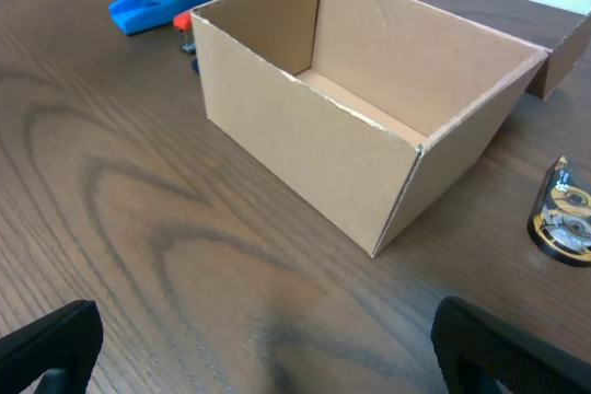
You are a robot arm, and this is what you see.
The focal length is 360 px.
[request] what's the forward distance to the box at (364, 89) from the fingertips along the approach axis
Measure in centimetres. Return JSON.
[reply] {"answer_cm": 26}
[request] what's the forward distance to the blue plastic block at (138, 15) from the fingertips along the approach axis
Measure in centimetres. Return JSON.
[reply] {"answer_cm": 39}
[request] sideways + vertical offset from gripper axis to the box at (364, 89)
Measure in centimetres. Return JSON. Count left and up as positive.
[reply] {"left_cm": -9, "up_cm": 3}
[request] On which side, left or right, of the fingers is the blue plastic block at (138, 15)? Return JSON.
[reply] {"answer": "left"}
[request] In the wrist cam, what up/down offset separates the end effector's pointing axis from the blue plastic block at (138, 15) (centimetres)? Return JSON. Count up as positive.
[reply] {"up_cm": 9}
